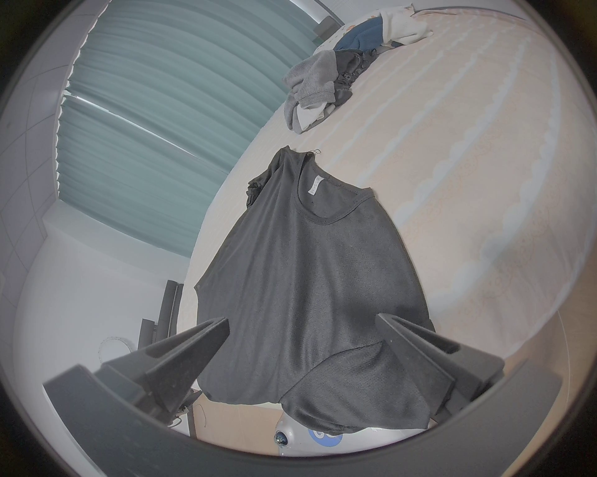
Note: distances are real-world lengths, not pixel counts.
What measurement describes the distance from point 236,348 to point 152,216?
2.371 metres

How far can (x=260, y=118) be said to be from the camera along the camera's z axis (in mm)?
1271

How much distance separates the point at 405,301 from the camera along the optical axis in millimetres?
101

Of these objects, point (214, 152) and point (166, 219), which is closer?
point (214, 152)

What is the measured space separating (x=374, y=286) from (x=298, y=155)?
0.957ft

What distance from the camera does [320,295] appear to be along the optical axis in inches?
6.45

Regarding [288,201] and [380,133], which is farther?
[288,201]

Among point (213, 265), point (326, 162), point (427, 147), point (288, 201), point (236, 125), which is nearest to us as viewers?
point (427, 147)

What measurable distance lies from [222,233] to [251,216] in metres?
0.271

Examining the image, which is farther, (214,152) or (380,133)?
(214,152)

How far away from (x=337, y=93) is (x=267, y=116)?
1348 mm

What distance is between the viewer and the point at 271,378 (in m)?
0.162

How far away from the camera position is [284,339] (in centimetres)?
17.6

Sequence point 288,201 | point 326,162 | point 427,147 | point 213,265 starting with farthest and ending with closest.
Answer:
point 213,265, point 288,201, point 326,162, point 427,147

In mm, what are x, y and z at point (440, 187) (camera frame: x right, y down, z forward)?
(125, -45, 109)

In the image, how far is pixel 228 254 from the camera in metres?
0.419

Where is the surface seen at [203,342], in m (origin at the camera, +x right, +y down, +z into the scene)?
(-0.047, 0.052, 0.065)

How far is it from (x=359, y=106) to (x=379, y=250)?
0.947 feet

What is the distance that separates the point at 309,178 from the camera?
264 millimetres

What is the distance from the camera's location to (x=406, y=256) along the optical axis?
11.4cm

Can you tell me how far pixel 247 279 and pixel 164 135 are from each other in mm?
1812

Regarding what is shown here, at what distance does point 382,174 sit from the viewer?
0.534 ft

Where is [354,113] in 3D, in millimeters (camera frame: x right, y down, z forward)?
(106, -235, 246)
